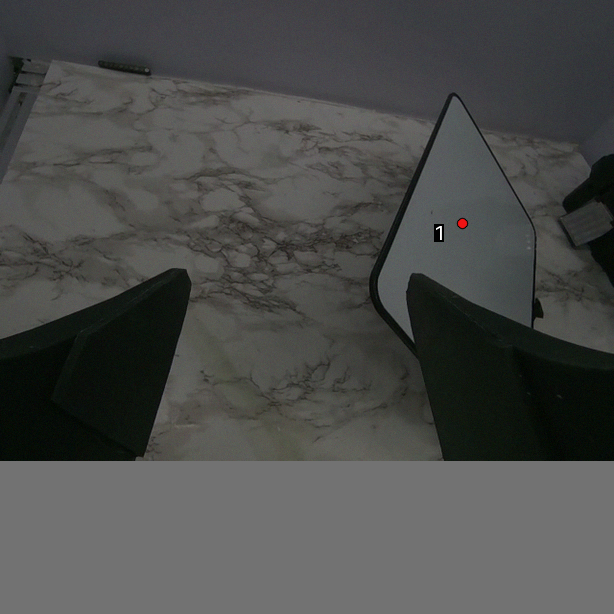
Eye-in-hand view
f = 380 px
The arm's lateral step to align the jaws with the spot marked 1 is 19.3 centimeters to the right.
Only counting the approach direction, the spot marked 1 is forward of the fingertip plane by 22.1 centimeters.
